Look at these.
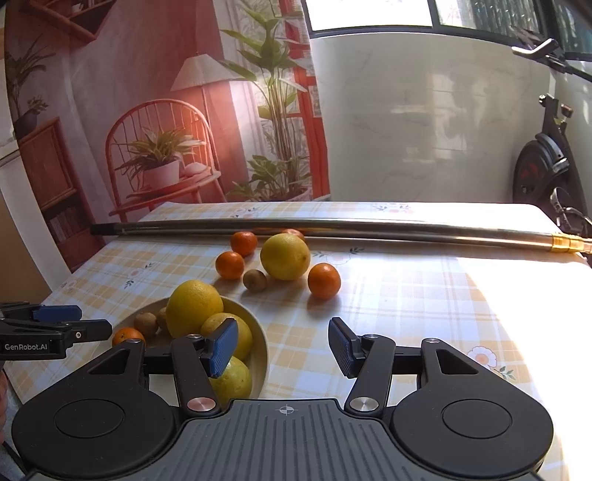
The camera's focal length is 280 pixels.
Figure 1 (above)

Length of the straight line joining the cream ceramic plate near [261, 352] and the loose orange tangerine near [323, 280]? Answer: That's roughly 0.102 m.
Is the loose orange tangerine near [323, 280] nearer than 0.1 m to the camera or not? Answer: no
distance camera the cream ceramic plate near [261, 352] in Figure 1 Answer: Roughly 0.219 m from the viewpoint.
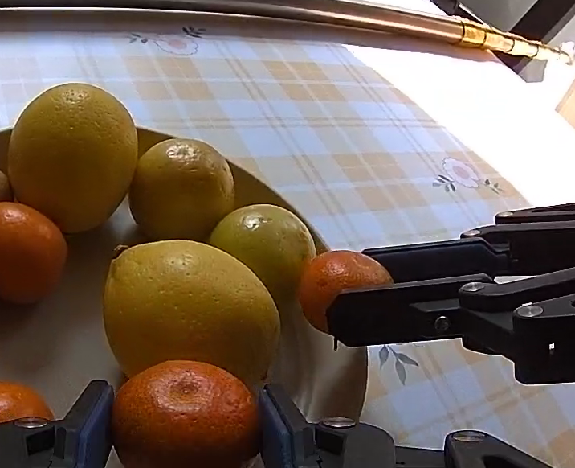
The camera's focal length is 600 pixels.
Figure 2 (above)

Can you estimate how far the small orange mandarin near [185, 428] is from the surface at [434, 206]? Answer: Somewhere around 0.278 m.
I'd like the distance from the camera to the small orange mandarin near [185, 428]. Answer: 0.127 m from the camera.
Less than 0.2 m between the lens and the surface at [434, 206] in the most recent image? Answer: no
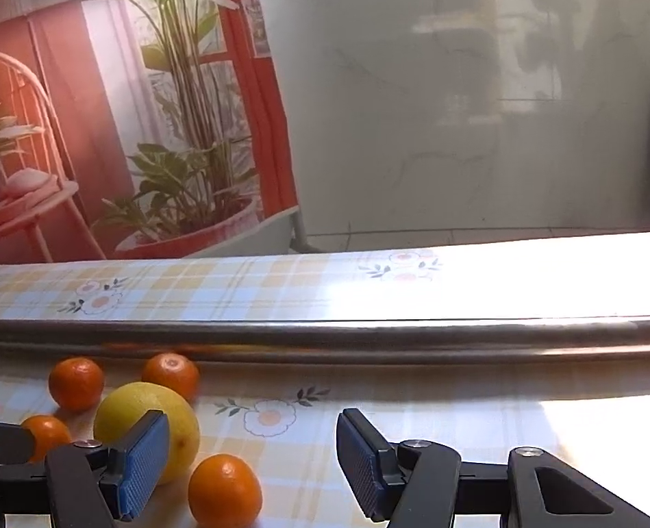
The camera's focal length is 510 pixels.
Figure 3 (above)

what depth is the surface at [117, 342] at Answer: Roughly 0.338 m.
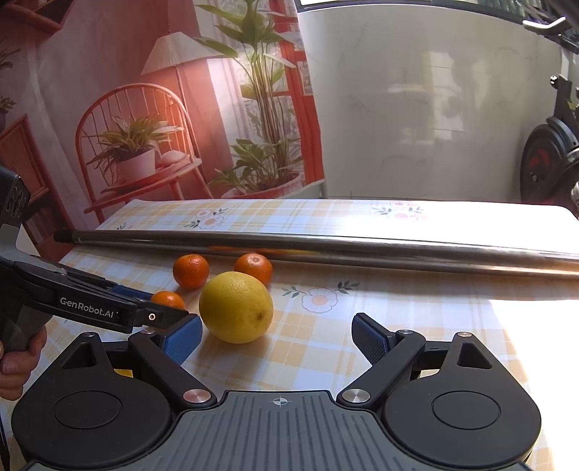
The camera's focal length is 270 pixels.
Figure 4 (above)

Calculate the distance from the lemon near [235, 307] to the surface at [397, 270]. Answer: Estimated: 0.152 m.
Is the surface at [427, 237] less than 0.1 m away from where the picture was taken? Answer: no
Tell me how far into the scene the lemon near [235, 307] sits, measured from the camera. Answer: I'd estimate 0.182 m.
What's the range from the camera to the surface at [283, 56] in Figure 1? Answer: Close to 0.898 m.
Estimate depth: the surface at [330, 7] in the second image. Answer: It's roughly 0.493 m from the lens.
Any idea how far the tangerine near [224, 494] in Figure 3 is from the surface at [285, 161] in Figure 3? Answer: About 1.035 m, straight-line.
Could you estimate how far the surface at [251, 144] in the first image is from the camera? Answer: About 1.026 m.
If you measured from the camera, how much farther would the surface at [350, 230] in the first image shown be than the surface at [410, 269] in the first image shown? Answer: My estimate is 0.065 m.
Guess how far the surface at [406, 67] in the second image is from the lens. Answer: That's 0.508 m.
